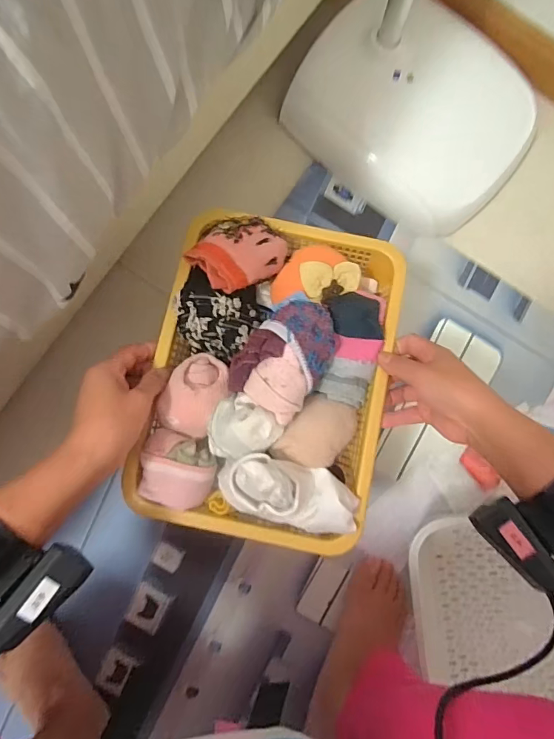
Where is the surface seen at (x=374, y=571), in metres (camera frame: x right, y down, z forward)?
(0.133, 0.262, 0.598)

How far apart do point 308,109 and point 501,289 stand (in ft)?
1.27

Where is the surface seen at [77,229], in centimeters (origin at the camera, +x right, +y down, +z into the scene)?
(-14.4, -10.5, 32.0)

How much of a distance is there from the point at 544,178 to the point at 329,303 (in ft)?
1.47

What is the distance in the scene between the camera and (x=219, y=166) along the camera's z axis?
62.1 centimetres

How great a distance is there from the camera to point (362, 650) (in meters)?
0.57

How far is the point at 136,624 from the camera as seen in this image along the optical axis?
1.990 feet

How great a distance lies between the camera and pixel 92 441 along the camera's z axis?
352 millimetres

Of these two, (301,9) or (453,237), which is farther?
(453,237)

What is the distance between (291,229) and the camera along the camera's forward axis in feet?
1.47

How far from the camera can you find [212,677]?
61.0 cm

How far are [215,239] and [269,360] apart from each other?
0.13m

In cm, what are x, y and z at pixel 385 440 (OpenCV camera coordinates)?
(15.6, 9.3, 61.5)

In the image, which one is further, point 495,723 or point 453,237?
point 453,237

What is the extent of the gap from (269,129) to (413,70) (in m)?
0.21

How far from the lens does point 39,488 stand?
0.33 metres

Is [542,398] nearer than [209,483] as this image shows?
No

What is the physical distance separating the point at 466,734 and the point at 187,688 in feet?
1.44

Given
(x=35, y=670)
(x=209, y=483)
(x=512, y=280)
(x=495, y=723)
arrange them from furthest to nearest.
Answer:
(x=512, y=280) → (x=35, y=670) → (x=209, y=483) → (x=495, y=723)

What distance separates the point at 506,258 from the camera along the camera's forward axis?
634mm

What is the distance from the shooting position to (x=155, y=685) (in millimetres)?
615

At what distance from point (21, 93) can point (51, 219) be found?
8.4 cm

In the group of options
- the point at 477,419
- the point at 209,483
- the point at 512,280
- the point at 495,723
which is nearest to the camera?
the point at 495,723
